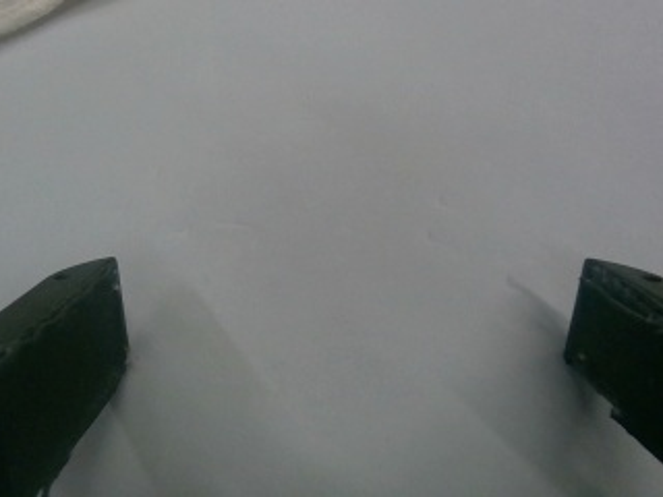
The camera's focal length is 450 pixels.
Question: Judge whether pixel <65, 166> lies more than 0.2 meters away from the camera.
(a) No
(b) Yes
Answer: (a)

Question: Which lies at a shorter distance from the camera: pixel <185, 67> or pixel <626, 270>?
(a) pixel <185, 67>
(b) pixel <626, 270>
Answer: (b)

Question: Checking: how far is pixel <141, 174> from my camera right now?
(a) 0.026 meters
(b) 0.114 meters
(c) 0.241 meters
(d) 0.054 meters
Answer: (b)

